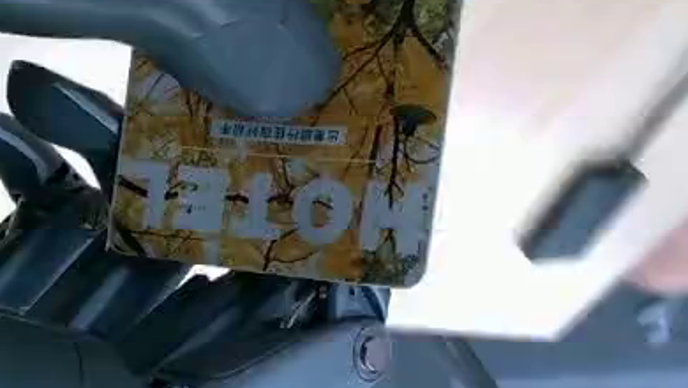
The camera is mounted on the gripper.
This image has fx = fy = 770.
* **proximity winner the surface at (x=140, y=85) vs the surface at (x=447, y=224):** the surface at (x=140, y=85)
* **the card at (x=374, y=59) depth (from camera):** 0.116 m
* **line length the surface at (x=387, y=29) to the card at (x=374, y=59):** 0.005 m
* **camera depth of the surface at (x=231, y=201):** 0.122 m
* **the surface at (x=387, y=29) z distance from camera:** 0.116 m
